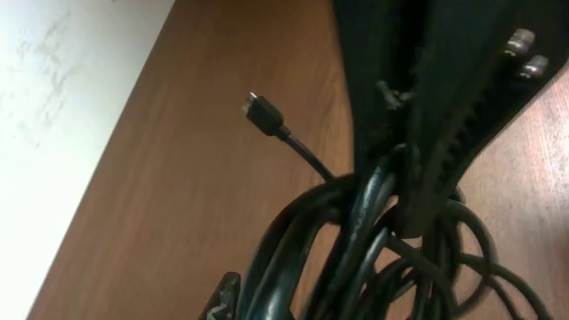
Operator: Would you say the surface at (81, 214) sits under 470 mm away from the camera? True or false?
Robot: False
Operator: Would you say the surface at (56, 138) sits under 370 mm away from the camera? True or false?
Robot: False
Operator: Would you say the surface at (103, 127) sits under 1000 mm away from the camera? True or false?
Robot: True
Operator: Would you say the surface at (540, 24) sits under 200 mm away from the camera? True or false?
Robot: True
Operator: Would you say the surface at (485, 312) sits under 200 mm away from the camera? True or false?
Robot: False
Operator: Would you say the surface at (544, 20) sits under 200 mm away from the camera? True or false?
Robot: True
